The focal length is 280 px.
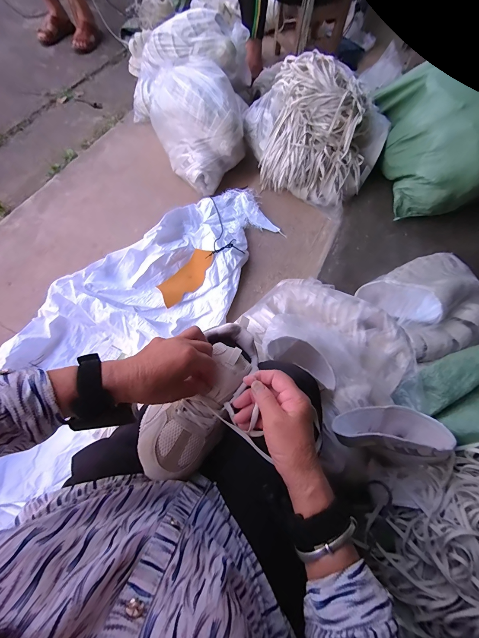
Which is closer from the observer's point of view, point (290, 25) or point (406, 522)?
point (406, 522)

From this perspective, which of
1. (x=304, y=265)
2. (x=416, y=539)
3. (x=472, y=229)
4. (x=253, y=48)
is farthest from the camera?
(x=253, y=48)

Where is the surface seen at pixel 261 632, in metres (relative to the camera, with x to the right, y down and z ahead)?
(0.021, 0.304, 0.266)

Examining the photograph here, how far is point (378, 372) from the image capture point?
674mm

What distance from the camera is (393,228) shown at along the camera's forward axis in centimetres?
105.4

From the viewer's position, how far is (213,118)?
992 millimetres

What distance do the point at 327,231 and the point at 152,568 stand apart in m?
1.079

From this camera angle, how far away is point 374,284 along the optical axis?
0.864m

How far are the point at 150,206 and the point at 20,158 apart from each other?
0.673 m

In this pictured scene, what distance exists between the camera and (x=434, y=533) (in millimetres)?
477

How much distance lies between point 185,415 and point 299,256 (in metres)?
0.786

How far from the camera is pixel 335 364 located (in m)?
0.661

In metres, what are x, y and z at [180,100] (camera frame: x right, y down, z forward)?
(-0.225, -0.830, 1.043)

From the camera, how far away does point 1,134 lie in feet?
4.329

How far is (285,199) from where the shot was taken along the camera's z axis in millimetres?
1109

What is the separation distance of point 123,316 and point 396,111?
4.144 ft

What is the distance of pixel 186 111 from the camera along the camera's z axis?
1.023 metres

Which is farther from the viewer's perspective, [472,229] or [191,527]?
[472,229]

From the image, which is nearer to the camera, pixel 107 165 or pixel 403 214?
pixel 403 214

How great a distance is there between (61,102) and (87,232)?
1.030m

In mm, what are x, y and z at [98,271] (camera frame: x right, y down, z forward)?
(-486, -163, 947)

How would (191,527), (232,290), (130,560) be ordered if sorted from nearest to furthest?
(130,560)
(191,527)
(232,290)

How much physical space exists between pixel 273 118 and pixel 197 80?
0.305 meters
